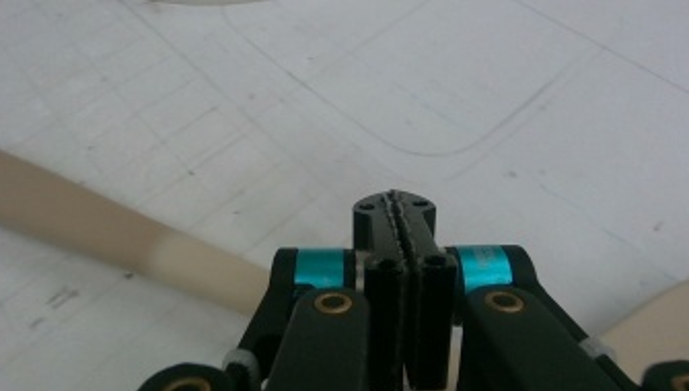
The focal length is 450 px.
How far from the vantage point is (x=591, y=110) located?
0.163 meters

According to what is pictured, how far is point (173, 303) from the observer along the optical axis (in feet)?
0.432

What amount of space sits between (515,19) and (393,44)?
0.053 meters

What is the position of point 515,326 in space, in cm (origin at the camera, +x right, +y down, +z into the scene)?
(2.4, 1.8, 6.1)

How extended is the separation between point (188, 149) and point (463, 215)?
0.100m

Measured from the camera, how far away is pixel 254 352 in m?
0.067

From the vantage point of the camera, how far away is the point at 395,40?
18.9 centimetres

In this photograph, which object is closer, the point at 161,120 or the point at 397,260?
the point at 397,260

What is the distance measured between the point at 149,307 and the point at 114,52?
0.397ft

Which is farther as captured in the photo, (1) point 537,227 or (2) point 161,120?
(2) point 161,120

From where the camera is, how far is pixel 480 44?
0.607ft

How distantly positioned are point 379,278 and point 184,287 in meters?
0.081

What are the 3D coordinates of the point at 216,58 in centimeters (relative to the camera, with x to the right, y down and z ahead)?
(-5.3, -5.7, 18.9)

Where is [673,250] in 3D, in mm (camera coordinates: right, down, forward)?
(99, 16, 133)

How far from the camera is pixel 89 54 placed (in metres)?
0.194

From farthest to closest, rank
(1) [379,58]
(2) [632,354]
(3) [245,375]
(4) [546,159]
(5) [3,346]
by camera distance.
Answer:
1. (1) [379,58]
2. (4) [546,159]
3. (5) [3,346]
4. (2) [632,354]
5. (3) [245,375]

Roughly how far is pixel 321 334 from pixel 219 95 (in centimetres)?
13.8

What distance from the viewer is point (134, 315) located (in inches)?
5.13

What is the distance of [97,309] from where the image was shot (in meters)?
0.132

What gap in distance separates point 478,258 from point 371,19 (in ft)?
0.483

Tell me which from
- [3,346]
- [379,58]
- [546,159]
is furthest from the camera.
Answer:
[379,58]

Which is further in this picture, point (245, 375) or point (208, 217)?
point (208, 217)

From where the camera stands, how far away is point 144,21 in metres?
0.204
